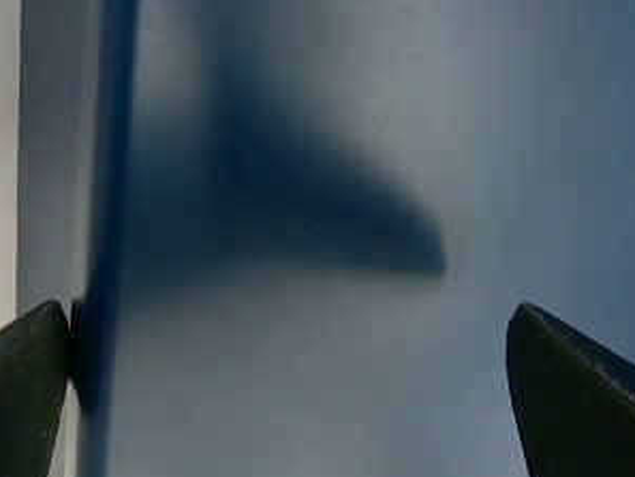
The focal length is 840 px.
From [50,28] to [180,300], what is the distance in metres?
0.05

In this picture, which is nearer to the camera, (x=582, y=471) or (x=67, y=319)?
(x=582, y=471)

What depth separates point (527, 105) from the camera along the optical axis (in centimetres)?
15.1

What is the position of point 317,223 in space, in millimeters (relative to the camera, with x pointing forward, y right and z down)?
(143, 0, -3)

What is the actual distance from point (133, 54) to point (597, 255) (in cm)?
10.8

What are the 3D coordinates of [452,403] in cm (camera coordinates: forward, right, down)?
(17.9, 2.8, 3.5)

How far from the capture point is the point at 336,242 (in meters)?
0.15

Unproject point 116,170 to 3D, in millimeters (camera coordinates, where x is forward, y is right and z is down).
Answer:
(124, -30, -10)

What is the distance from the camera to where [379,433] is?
0.569 feet

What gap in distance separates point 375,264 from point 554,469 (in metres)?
0.05

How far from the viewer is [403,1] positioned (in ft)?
0.43

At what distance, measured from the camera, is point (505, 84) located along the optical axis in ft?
0.48

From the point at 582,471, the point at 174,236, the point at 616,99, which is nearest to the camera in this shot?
the point at 582,471

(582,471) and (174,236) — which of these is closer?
(582,471)

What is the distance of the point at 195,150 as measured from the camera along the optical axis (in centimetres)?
12.7

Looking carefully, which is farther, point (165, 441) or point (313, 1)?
point (165, 441)

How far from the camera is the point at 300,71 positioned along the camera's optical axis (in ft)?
0.42

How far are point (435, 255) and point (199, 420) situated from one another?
5.3 cm

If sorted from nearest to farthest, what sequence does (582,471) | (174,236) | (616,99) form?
(582,471), (174,236), (616,99)

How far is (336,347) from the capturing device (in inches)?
6.21

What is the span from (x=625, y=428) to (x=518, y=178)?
70 millimetres

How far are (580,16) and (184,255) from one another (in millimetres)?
80

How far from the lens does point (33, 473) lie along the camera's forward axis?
0.12m
